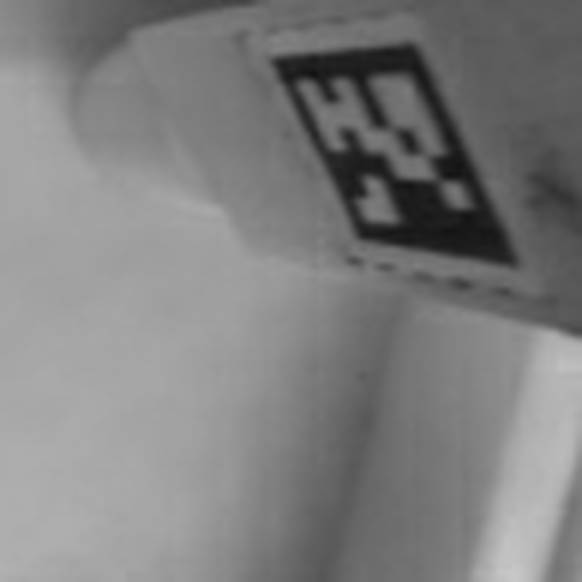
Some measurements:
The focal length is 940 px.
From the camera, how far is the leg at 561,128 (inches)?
2.7
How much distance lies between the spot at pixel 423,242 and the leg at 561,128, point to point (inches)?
0.9
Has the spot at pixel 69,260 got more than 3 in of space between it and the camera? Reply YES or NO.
YES
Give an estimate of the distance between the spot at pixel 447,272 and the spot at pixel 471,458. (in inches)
2.3
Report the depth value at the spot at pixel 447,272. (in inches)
3.6
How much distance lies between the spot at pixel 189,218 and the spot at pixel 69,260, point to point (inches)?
0.5
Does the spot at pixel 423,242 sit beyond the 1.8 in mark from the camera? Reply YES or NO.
YES
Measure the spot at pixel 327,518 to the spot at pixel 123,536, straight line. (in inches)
0.8
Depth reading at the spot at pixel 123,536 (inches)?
6.1
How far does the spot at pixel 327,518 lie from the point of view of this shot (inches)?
6.4
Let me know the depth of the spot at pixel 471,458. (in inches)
5.7
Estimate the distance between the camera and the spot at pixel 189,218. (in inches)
5.9
